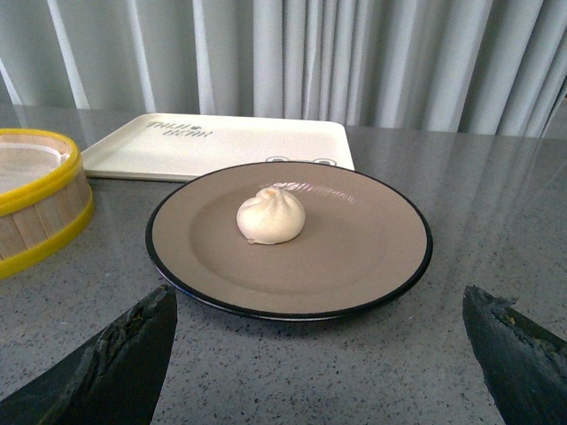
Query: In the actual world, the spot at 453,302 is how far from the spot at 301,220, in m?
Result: About 0.138 metres.
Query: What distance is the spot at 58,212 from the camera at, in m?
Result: About 0.317 metres from the camera.
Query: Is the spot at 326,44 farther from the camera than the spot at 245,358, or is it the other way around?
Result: Farther: the spot at 326,44
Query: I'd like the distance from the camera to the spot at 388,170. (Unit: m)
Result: The camera is 0.513 metres from the spot at 388,170.
